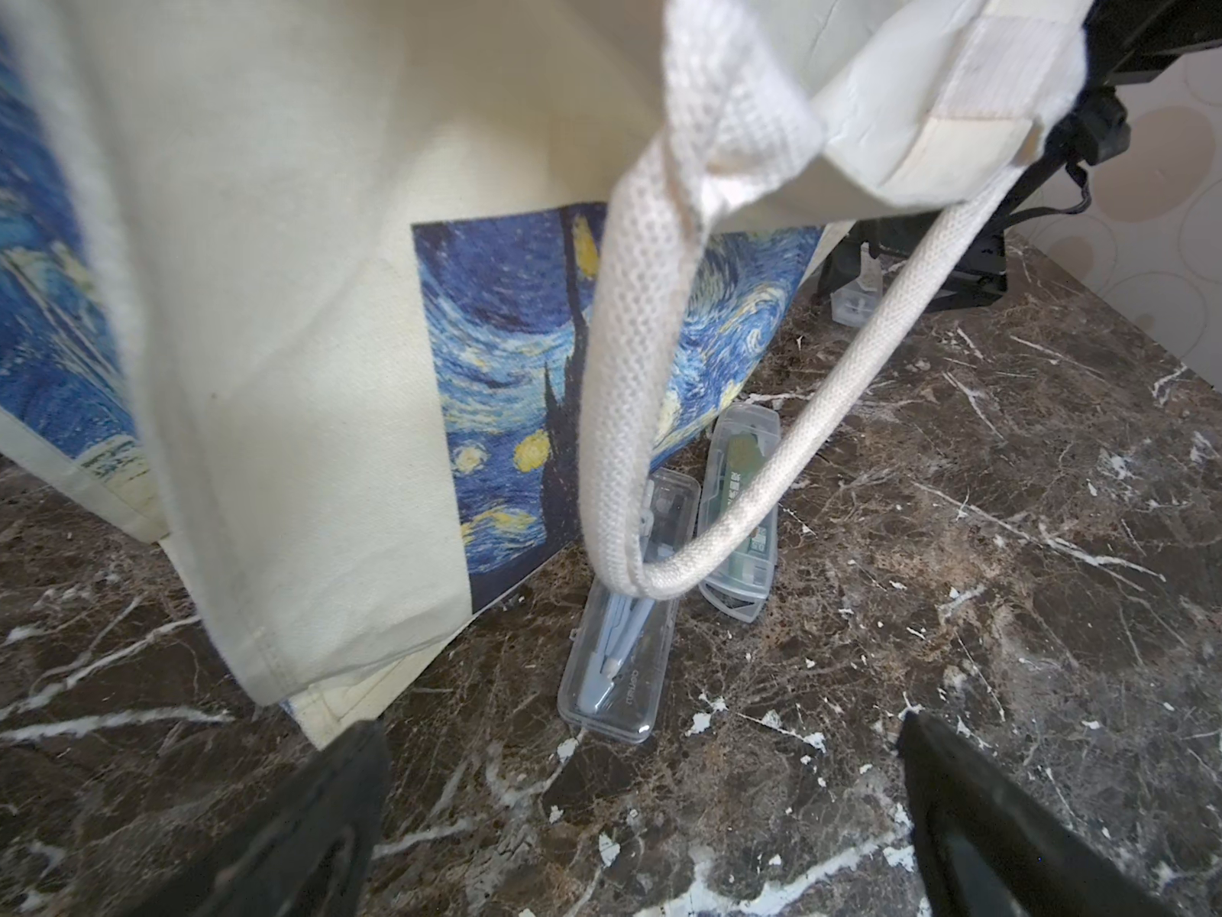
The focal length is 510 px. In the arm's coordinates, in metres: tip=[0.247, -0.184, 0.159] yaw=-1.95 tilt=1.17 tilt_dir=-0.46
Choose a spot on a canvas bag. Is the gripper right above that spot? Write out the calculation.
Canvas bag: at (259, 179)
Spot straight below the gripper: (579, 839)
Offset right in the image ≈ -0.069 m
Offset up in the image ≈ 0.059 m
Image right, in the arm's axes = (cos(yaw), sin(yaw)) = (cos(-1.95), sin(-1.95)) = (-0.370, -0.929)
Image up, in the arm's axes = (-sin(yaw), cos(yaw)) = (0.929, -0.370)
Move = offset right × image right + offset up × image up = -0.069 × (-0.370, -0.929) + 0.059 × (0.929, -0.370) = (0.080, 0.042) m
New position = tip + move = (0.247, -0.184) + (0.080, 0.042) = (0.327, -0.142) m
Distance to move = √(0.080² + 0.042²) = 0.090 m
Lined up (within 0.02 m)? 0.090 ≥ 0.02, so no
